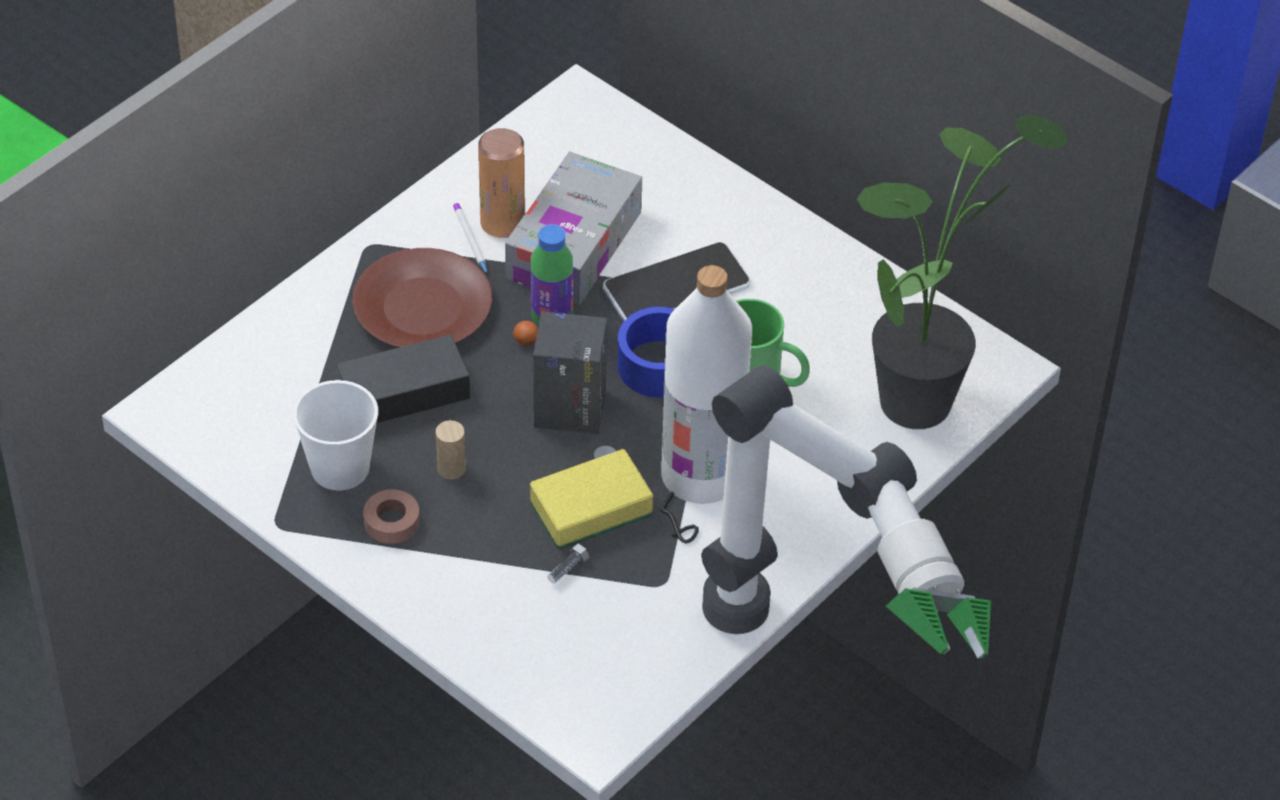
Looking at this photo, what's the depth of the point at (357, 466)?
around 3.30 metres

Looking at this photo, what's the depth of the ball near (525, 333)?
around 3.45 metres

Looking at this photo, what's the depth of the box near (410, 377)?
around 3.38 metres

Looking at this photo, what's the depth of the cylinder near (450, 449)?
around 3.30 metres

